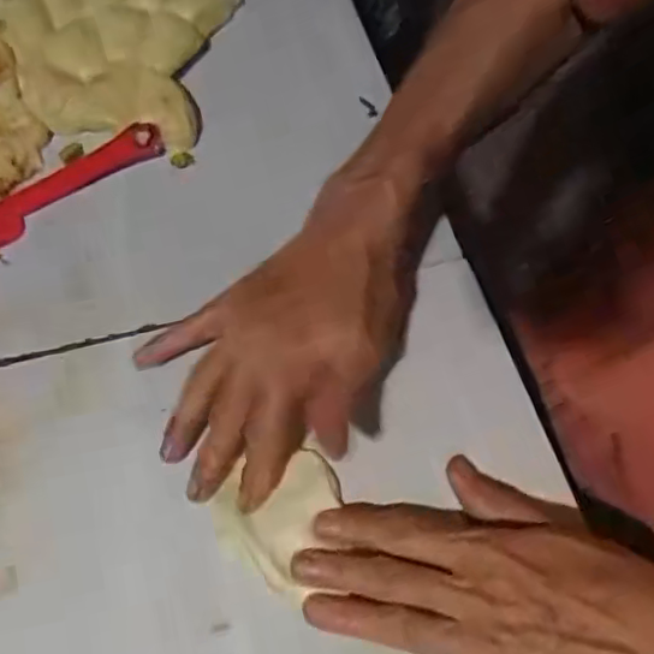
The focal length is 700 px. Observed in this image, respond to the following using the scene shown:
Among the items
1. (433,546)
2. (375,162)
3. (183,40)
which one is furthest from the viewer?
(183,40)

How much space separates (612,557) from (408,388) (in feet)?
0.561

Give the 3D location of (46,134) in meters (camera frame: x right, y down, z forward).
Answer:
(-0.200, -0.137, 0.477)

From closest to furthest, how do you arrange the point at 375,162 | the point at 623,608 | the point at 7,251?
the point at 623,608 → the point at 375,162 → the point at 7,251

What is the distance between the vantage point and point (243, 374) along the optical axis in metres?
0.355

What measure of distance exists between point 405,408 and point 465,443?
4.2cm

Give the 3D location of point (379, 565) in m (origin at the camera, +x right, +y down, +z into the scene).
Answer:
(0.024, 0.114, 0.342)

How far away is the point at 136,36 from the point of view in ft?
1.635

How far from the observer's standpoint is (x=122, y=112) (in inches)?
18.80

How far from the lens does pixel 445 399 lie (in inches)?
18.06

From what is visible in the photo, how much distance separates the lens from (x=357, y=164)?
1.246 feet

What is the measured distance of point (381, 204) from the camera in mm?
360

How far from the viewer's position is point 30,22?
494 mm

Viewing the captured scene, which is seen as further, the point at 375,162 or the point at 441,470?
the point at 441,470

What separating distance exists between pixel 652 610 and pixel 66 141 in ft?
1.437

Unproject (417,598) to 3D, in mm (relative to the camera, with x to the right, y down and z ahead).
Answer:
(40, 123, 326)

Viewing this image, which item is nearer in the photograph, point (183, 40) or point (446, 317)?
point (446, 317)

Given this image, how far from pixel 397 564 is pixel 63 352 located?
8.83 inches

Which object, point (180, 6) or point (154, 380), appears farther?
point (180, 6)

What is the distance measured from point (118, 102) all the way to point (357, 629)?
1.213ft

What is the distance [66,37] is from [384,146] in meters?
0.275

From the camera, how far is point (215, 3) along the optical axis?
1.736 ft

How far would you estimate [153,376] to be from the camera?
15.80 inches
